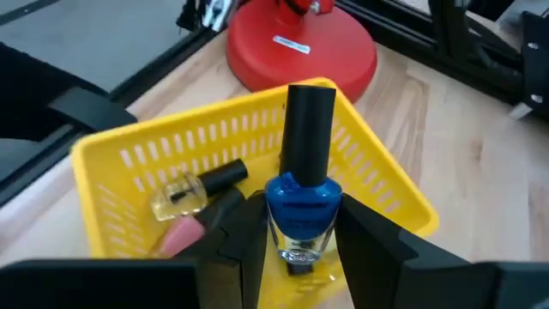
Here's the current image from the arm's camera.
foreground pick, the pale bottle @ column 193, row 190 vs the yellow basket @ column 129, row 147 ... the yellow basket
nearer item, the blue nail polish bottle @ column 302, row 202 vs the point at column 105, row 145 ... the blue nail polish bottle @ column 302, row 202
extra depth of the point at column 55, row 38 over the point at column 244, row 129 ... 109.0 cm
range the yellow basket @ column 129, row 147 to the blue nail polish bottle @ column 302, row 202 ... 10.5 cm
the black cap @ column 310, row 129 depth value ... 8.9 cm
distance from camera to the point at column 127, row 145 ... 14.5 cm
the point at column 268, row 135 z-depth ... 19.4 cm
